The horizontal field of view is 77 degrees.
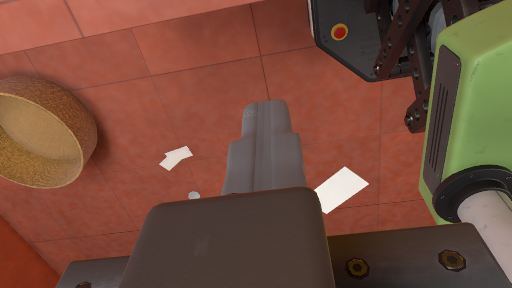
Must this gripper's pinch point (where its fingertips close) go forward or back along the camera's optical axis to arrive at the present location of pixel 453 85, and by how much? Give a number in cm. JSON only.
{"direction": "forward", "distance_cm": 16.1}

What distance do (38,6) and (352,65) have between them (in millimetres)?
821

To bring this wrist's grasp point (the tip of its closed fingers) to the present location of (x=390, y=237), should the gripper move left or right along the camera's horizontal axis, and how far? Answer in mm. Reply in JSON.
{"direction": "right", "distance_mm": 22}

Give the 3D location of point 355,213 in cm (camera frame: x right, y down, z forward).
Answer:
(53.3, 37.2, 173.9)

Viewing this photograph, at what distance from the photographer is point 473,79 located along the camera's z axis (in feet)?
0.957

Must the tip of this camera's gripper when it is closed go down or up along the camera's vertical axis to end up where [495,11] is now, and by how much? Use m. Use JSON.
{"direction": "up", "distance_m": 0.119}

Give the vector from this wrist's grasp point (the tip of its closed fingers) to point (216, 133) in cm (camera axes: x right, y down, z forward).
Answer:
(-18.4, -3.8, 130.2)

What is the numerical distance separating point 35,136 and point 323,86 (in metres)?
1.316

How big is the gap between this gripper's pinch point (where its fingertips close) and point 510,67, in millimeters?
255

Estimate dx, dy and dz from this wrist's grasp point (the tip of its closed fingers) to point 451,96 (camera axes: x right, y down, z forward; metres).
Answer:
(0.190, -0.039, 0.168)

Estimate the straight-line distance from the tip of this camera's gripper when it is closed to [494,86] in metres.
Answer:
0.253

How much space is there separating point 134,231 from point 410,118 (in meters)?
1.717

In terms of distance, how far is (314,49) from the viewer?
47.94 inches

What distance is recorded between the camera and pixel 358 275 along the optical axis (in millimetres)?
63

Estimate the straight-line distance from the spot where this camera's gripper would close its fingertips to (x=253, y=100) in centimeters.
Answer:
120.9

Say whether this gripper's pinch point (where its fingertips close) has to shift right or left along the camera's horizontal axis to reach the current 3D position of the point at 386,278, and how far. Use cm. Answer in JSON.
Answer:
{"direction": "right", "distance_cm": 1.8}

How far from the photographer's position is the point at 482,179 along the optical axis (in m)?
0.350

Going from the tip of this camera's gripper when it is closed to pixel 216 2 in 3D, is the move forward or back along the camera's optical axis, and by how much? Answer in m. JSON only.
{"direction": "forward", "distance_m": 0.237}

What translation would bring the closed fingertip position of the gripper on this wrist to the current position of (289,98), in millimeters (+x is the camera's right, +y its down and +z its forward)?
(132, -179, 1185)

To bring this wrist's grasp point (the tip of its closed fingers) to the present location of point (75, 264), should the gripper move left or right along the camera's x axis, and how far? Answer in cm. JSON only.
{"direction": "left", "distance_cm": 5.1}
